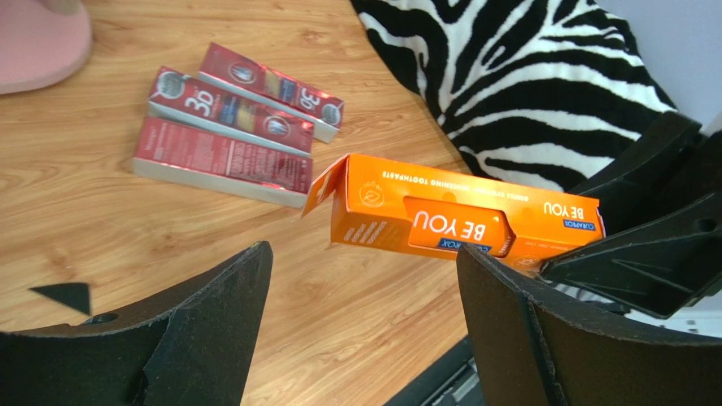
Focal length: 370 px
Suppose two copies of the dark red toothpaste carton at (186,155) slid sideways at the same speed in opposite directions. Which way, right or left, is the one that exits the photo last going? -> right
Between the dark red toothpaste carton at (186,155) and the image centre, which has the smaller pixel x-coordinate, the centre or the object? -> the object
